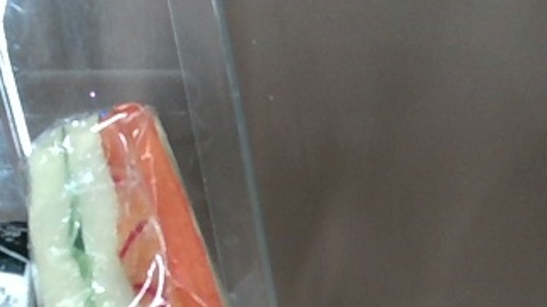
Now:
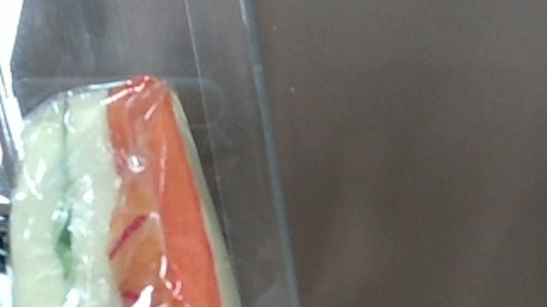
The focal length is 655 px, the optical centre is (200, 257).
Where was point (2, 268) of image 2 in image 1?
[18, 270]
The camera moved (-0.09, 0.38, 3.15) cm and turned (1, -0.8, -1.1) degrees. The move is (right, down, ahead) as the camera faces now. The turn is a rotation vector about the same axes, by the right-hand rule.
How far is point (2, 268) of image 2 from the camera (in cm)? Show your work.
Same point in image 1: (18, 270)
Lens distortion: small
With the camera's turn undone = (18, 270) rotated by (-1, 0.8, 1.1) degrees = (27, 278)
Disparity in x = 27 - 2 = 25 px
Pixels from centre = 27 - 200 = -173 px
Depth = (focal length × move right - pixels from centre × move ahead) / disparity = (655 × (-0.09) - (-173) × 3.15) / 25 = (-58.95 - (-544.95)) / 25 = 486 / 25 = 19.4 cm
